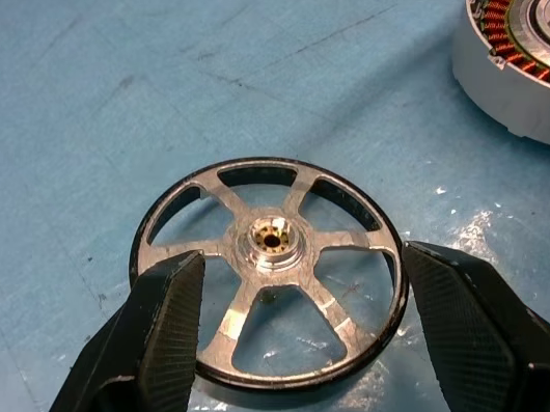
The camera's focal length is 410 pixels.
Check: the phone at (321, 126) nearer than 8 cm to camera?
I don't see the phone anywhere in the frame.

What's the z-distance of pixel (168, 293) from the camera? Use cm. Reply in plain English.
Estimated at 7.8 cm.

Point to the spoked rotor, then give the depth in cm.
(270, 240), 12.8 cm

Which is closer: pixel (351, 34), pixel (253, 337)? Reply in plain English.
Pixel (253, 337) is closest.

